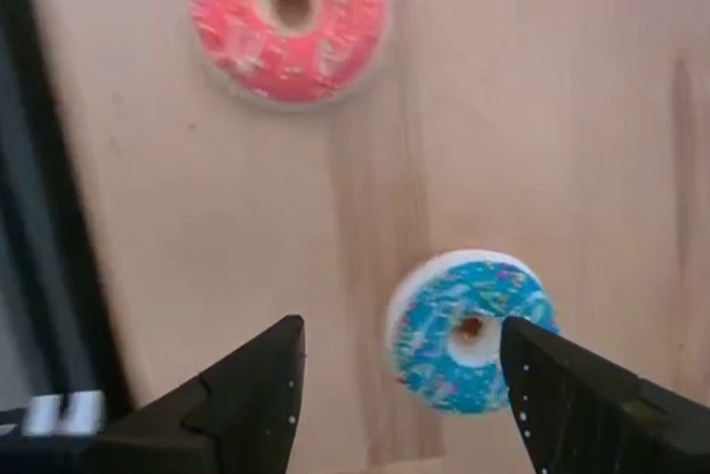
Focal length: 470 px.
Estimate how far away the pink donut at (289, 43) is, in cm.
10.6
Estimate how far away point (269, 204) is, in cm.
13.1
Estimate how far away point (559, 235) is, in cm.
14.0
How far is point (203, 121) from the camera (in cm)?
12.5
